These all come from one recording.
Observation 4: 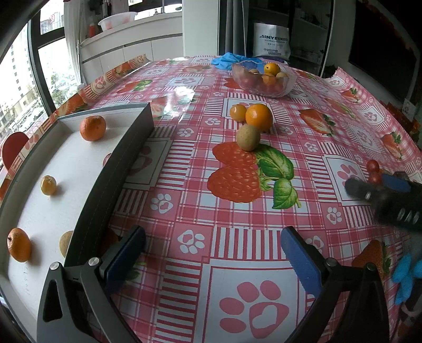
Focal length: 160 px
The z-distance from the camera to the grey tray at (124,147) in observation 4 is 5.1 inches.
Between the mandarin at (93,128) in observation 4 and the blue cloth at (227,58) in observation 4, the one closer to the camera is the mandarin.
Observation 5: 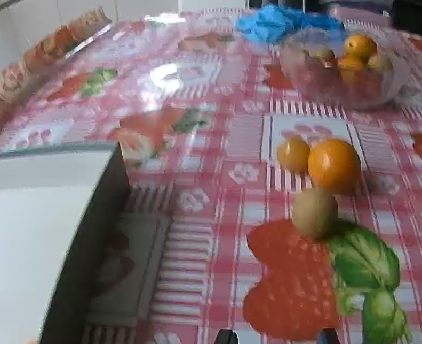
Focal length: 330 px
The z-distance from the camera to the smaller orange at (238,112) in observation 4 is 7.3 inches.
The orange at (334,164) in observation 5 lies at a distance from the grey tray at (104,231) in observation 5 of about 5.3 inches.
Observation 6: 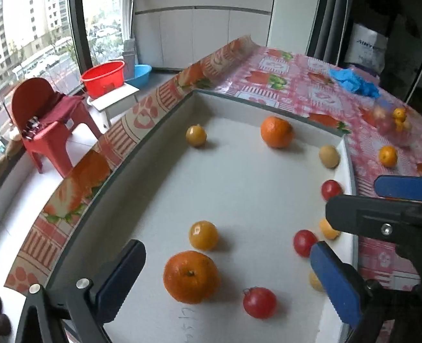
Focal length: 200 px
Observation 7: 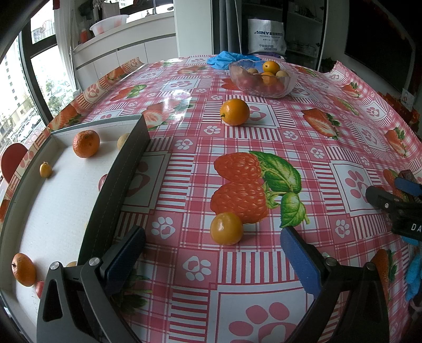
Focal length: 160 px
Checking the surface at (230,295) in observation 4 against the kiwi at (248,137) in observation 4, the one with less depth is the surface at (230,295) in observation 4.
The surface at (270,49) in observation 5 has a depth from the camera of 16.1 inches.
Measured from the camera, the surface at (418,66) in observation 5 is 15.5 inches away.
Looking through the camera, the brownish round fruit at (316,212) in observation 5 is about 6.4 inches away.
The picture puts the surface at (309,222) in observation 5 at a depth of 6.4 inches.
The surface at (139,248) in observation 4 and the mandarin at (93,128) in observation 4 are 6.5 inches apart.
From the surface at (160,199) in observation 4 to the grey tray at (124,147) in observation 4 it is 2.3 inches.
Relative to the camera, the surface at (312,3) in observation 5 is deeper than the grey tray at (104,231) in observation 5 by 38.3 inches.
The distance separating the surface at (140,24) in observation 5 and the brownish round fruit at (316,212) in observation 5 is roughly 21.3 inches.
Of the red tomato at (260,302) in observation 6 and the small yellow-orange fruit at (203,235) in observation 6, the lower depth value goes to the red tomato.
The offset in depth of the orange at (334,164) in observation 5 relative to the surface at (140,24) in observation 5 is -15.3 inches.
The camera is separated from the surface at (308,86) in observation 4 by 13.4 inches.
